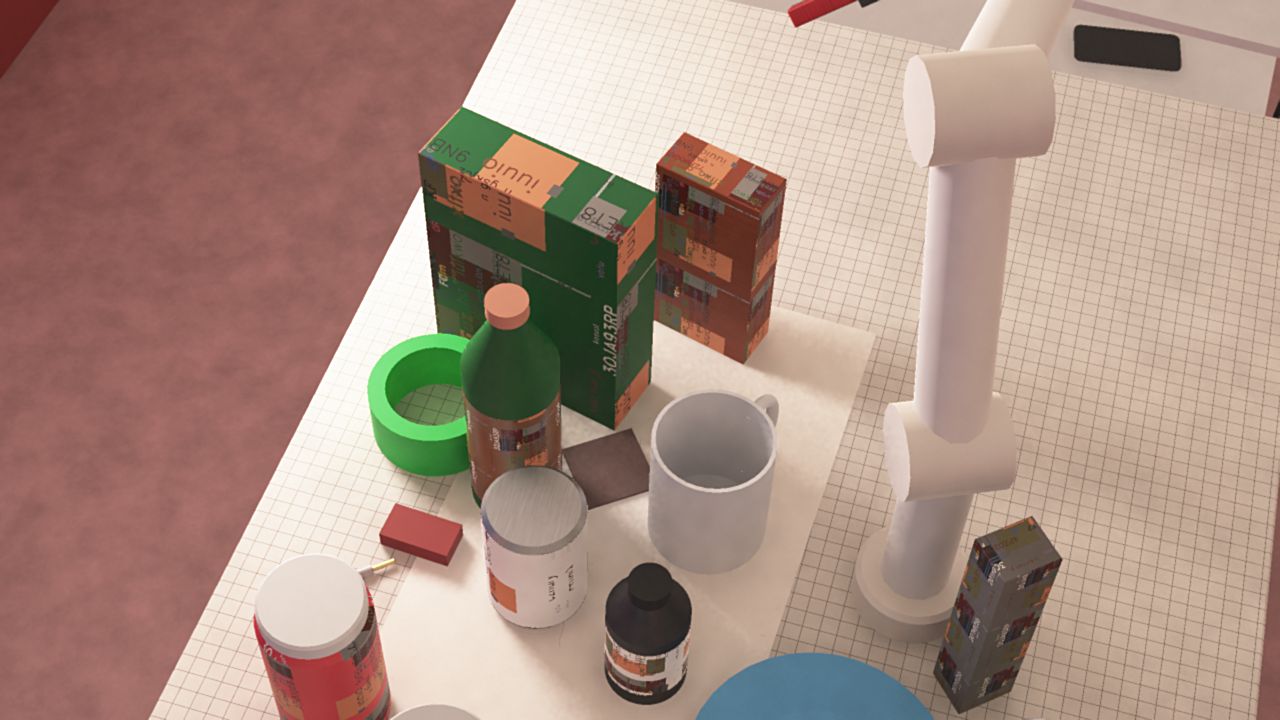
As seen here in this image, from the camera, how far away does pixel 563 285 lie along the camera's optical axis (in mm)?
1323

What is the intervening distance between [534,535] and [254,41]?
1.918 metres

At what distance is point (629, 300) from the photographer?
132.5 cm

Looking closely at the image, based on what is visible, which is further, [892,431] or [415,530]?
[415,530]

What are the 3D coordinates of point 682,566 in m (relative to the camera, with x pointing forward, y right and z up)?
(1.349, 0.032, -0.154)

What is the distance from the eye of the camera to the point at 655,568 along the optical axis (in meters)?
1.213

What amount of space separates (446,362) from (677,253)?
7.94 inches

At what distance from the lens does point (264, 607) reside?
3.779 feet

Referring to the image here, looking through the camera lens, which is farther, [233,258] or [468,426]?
[233,258]

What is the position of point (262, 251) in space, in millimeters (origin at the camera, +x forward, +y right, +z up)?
(2680, -559, 161)

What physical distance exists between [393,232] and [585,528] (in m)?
1.519

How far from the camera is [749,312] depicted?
1419 mm

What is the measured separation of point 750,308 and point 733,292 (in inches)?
0.76

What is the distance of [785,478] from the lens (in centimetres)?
140.4

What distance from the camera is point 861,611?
1.322m

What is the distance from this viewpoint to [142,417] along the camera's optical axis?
249.1cm

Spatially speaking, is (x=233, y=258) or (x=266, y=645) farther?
(x=233, y=258)

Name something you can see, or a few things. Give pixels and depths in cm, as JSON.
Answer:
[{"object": "jar", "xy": [321, 641], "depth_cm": 113.8}]
